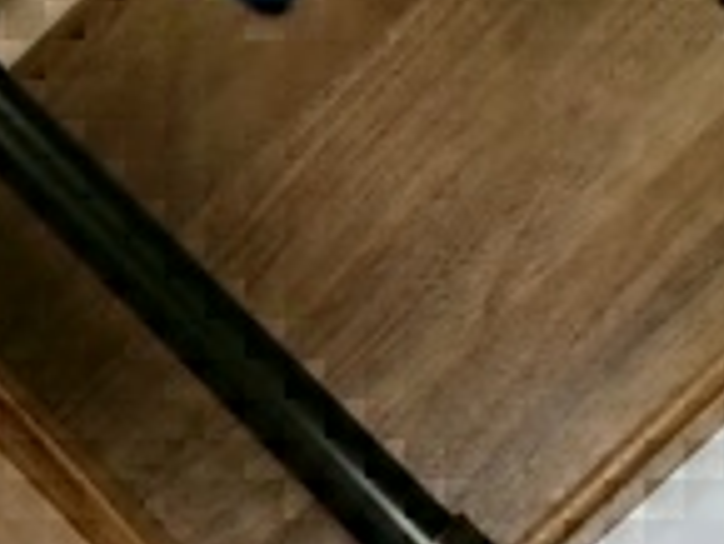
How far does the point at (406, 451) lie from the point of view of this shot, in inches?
17.8 in
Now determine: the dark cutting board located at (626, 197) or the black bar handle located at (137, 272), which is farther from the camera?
the dark cutting board
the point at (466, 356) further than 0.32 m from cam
yes
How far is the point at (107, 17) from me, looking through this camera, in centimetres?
47.1 cm
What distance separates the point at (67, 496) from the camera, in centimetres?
35.3 cm
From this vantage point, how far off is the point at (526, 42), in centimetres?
47.0 cm
